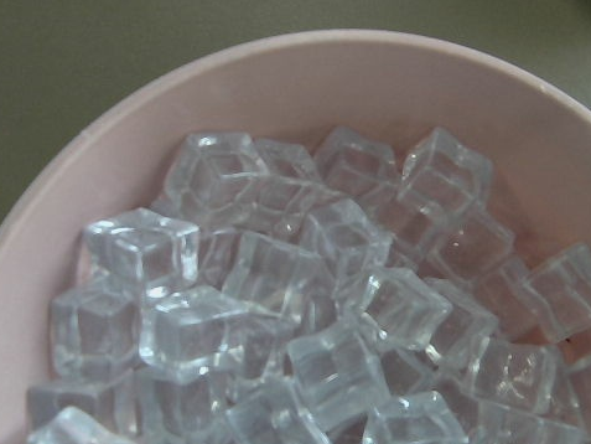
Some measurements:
Looking through the camera, the ice seen at (332, 359) is about 176mm away.
The estimated distance from the spot at pixel (325, 132) to the ice seen at (332, 359) is 75mm.
From the spot at pixel (302, 9) to the spot at pixel (582, 123) it is 146mm.
The direct distance between the spot at pixel (52, 210) and the spot at pixel (483, 361) works out to 137mm.
